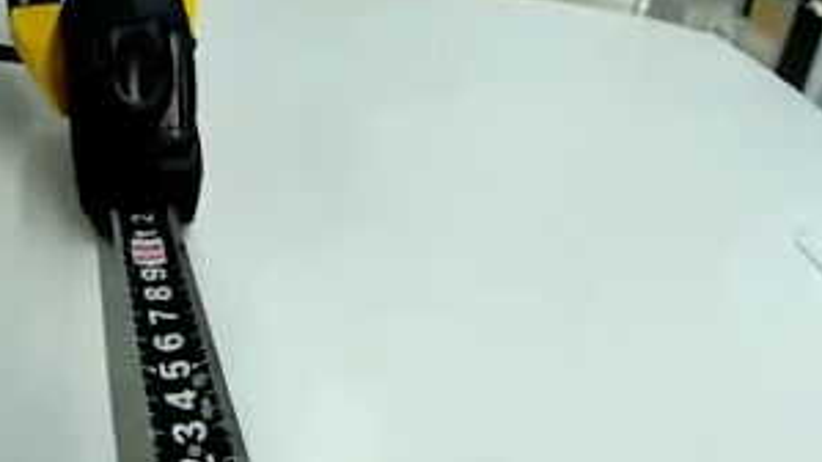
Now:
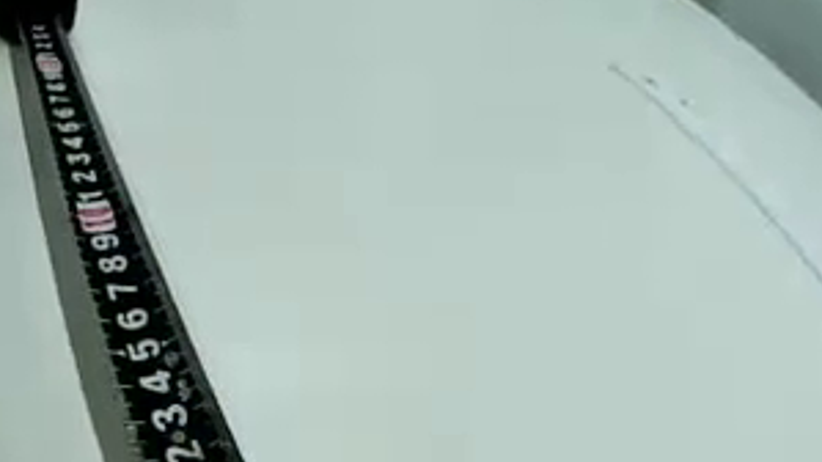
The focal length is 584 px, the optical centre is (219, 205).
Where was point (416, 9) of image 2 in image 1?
[595, 174]
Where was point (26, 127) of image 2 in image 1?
[117, 394]
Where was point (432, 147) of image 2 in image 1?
[648, 420]
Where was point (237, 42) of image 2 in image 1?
[401, 242]
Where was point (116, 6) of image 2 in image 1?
[238, 171]
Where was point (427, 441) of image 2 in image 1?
out of view
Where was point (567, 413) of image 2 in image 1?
out of view
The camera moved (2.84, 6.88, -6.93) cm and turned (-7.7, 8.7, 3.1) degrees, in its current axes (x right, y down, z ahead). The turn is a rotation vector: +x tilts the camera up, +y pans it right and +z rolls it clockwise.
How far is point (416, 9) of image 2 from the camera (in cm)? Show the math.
Match in image 1: (595, 174)
Lens distortion: too large to triangulate
Depth ≈ 36.8 cm
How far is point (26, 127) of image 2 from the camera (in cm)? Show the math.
Match in image 1: (117, 394)
Lens distortion: too large to triangulate
Depth ≈ 23.4 cm
